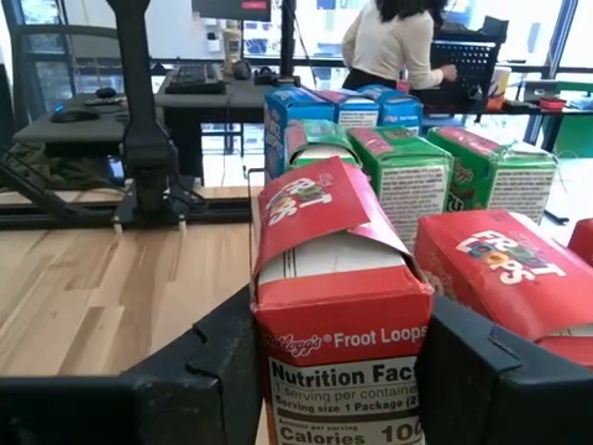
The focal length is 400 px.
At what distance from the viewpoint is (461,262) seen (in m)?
0.117

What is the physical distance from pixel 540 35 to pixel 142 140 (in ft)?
13.821

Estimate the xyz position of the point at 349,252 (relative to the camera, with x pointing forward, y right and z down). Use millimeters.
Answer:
(85, 11, 6)

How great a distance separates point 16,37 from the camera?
59.75 inches

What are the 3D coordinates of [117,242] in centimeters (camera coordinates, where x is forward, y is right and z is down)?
(65.3, -29.2, 3.3)

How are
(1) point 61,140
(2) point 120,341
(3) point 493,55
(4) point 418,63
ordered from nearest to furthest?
(2) point 120,341, (1) point 61,140, (4) point 418,63, (3) point 493,55

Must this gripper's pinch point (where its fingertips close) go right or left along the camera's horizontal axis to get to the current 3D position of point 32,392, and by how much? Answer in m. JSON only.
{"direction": "left", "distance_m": 0.034}

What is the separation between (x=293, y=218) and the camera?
9.5cm

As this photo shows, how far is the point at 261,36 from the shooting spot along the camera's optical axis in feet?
9.046

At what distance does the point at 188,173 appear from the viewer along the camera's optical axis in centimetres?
109.6

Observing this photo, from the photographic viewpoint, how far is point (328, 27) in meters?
3.370

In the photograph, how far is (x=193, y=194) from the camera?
745 mm

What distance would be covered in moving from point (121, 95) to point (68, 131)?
45.2 cm

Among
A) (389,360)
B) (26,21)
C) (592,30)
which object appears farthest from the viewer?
(592,30)

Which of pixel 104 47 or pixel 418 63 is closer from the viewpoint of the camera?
pixel 104 47

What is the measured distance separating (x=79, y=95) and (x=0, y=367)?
3.970ft

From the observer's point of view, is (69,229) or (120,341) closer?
(120,341)

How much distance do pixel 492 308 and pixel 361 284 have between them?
4.4 cm

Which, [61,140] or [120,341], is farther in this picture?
[61,140]

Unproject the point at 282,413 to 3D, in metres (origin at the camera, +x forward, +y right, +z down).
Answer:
(0.084, -0.003, 0.040)

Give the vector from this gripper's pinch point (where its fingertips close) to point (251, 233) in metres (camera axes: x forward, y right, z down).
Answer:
(0.593, -0.090, 0.000)

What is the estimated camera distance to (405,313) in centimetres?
7.7

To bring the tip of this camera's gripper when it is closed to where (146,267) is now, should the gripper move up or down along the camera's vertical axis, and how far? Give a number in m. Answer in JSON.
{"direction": "down", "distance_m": 0.048}

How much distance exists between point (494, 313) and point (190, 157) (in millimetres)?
1045

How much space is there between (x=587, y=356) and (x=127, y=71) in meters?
0.641

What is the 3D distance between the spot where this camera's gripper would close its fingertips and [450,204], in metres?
0.168

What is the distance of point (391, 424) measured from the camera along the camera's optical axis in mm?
85
